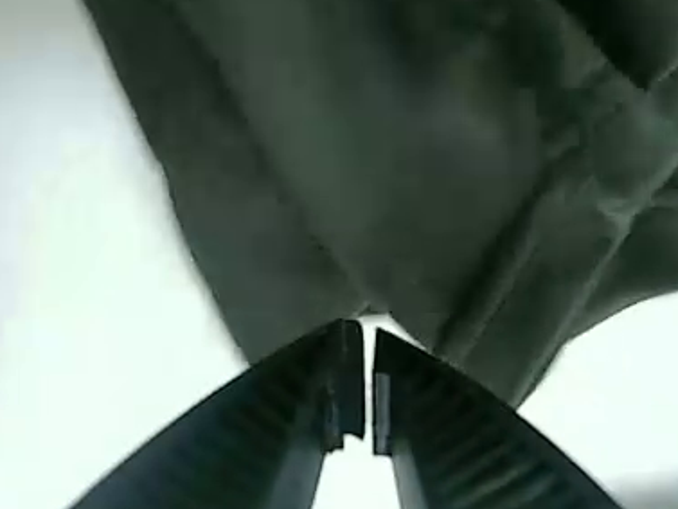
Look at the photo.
### What's nearer the camera in this picture, the surface at (x=383, y=366) or the surface at (x=63, y=133)? Reply in plain English.
The surface at (x=383, y=366) is closer.

### distance from camera to the surface at (x=556, y=383)? Roughly is fine. Reply in plain English.
Around 21 cm.

### Range to the surface at (x=472, y=153)? Roughly is fine. Reply in plain English.
Roughly 18 cm from the viewpoint.

### How far away from the viewer does the surface at (x=472, y=479) sit? Roughly is fine. Reply in plain English.
About 10 cm from the camera.

### Calculate the distance from the surface at (x=63, y=133) to the surface at (x=356, y=116). Roughly is fine. Reply in plain English.
That's roughly 7 cm.

### 10 cm: is the surface at (x=409, y=241) farther than that from the camera? Reply YES or NO.
YES

